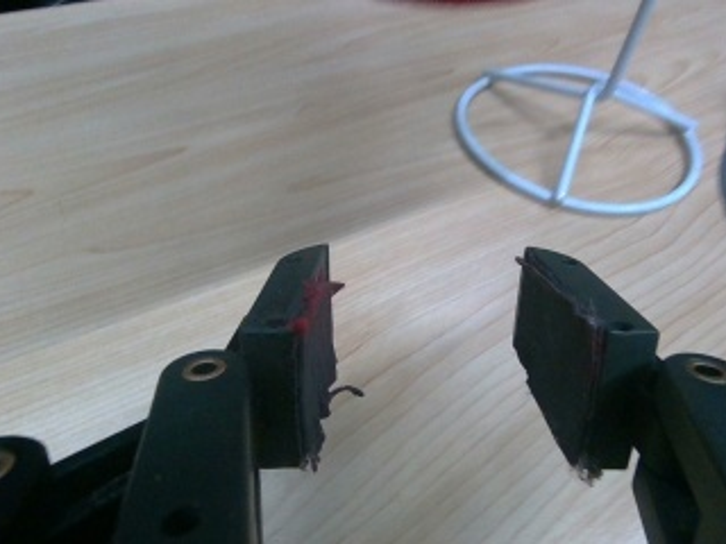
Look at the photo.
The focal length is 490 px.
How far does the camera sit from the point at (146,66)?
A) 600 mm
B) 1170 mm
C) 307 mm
C
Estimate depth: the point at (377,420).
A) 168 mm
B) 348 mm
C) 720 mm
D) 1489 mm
A
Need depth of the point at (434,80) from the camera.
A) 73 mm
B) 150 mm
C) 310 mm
C
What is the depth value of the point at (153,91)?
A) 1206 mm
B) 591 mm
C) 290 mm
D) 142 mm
C
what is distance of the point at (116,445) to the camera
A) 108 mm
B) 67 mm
B
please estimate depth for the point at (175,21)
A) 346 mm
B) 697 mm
A
